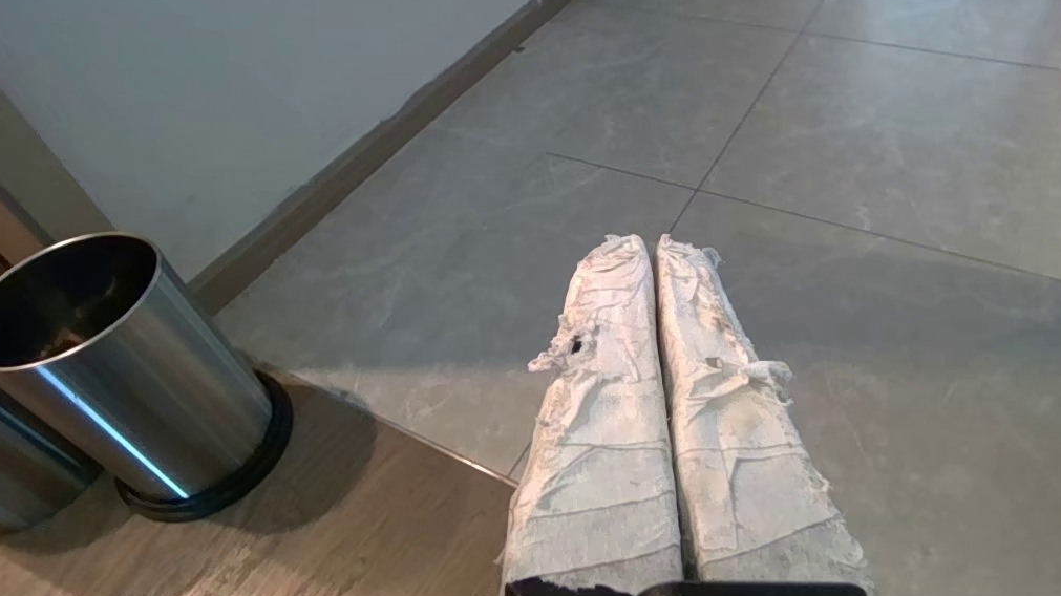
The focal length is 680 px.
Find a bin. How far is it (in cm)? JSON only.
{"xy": [197, 422], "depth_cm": 78.4}
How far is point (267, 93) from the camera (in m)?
1.060
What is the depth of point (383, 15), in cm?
121.9
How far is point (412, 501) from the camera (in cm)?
83.1
